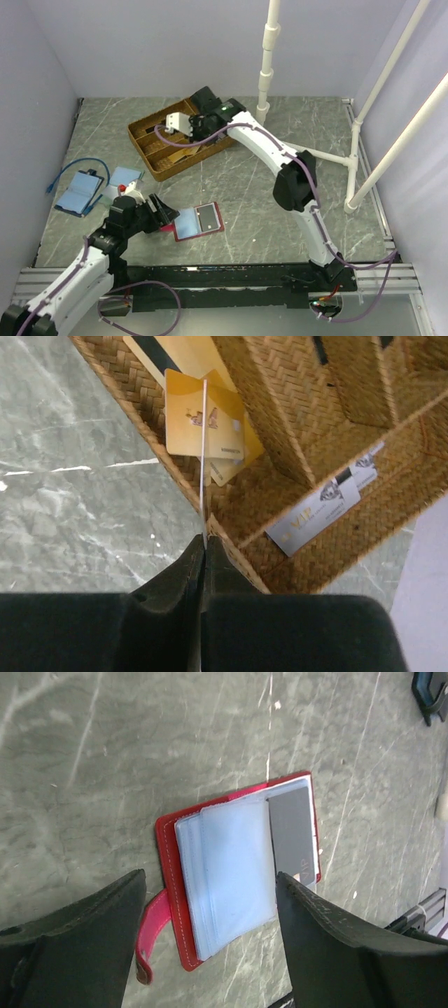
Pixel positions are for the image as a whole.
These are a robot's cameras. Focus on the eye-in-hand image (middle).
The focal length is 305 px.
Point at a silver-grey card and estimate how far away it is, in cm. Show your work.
Location: (322, 508)
Endpoints: (276, 543), (355, 482)
Size in the image = √((355 - 276)² + (543 - 482)²) = 100 px
True size ≈ 10.6 cm
Distance = focal length · true size / size in the image = 305 · 10.6 / 100 = 32.3 cm
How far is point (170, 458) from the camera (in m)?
0.195
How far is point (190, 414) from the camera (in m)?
0.208
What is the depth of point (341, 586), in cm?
39.4
